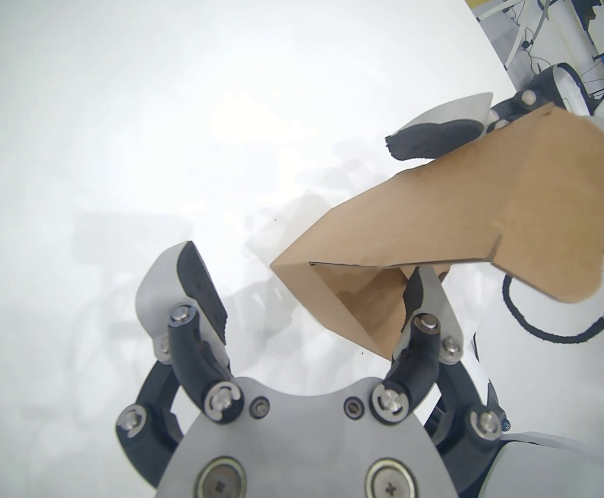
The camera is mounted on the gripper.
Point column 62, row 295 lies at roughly 5.2 inches from the camera.
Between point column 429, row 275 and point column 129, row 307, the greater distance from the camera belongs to point column 129, row 307.
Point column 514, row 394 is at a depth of 56.0 inches.
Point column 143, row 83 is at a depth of 6.2 inches.
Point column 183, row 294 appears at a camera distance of 3.1 inches.
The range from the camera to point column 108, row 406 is 5.4 inches.
